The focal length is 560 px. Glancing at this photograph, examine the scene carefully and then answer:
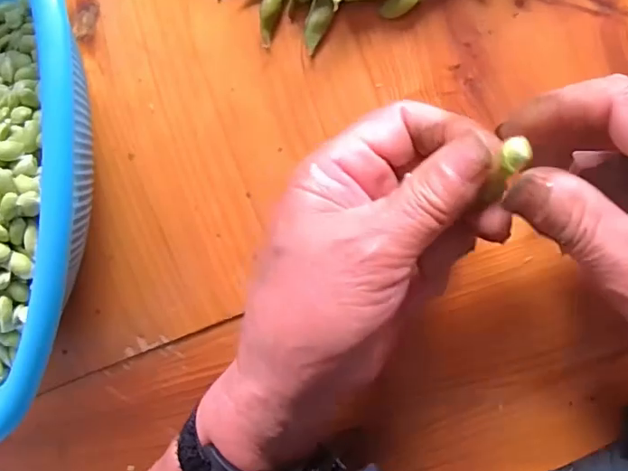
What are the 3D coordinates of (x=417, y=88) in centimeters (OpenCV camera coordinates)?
(4.6, -6.9, 25.1)

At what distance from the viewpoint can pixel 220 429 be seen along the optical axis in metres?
0.204

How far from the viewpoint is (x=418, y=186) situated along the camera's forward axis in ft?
0.609

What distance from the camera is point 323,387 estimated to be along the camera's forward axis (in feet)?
0.633

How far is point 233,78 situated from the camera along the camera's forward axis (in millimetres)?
273

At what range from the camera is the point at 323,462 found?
0.228m

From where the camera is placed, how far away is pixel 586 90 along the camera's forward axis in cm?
16.4

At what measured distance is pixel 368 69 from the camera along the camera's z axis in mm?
256

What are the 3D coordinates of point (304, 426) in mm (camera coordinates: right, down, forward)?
(-6, 72, 206)

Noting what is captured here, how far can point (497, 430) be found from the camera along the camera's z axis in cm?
26.0

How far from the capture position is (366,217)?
0.603 feet
